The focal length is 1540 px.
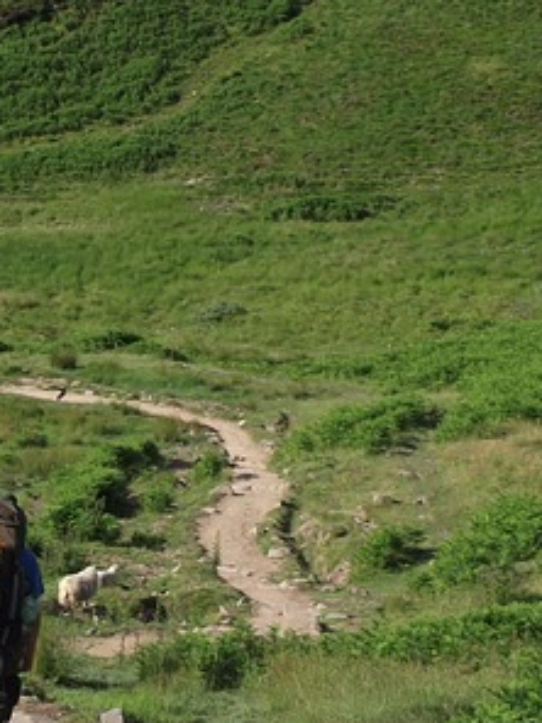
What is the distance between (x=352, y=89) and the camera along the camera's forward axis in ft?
159

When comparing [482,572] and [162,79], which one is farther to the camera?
[162,79]

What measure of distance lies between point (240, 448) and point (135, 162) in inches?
934

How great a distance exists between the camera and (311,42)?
51418mm

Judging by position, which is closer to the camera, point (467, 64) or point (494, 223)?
point (494, 223)

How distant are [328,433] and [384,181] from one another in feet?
74.7

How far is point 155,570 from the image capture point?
1616 cm

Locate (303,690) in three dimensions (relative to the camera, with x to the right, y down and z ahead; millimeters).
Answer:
(222, 2287, 11003)

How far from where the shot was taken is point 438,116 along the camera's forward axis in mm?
46655

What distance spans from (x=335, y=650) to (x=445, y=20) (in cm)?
4230

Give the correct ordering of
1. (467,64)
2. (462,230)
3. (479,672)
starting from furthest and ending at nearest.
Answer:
(467,64)
(462,230)
(479,672)

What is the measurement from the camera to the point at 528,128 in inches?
1800

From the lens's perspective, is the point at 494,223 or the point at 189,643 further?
the point at 494,223

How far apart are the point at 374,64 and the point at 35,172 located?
1215 cm

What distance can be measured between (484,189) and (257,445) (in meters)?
21.0

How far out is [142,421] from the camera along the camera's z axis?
78.2ft

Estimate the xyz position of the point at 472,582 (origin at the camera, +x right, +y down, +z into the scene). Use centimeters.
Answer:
(182, 200, 1437)

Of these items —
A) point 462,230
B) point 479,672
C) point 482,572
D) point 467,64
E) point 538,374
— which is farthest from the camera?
point 467,64

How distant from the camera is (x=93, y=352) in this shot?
3003 centimetres

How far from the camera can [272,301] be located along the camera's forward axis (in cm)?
3437

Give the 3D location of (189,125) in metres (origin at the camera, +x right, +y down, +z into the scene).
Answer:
(-2.51, -7.26, 46.99)

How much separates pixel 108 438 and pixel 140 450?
1518 mm

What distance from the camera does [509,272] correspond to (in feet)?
115
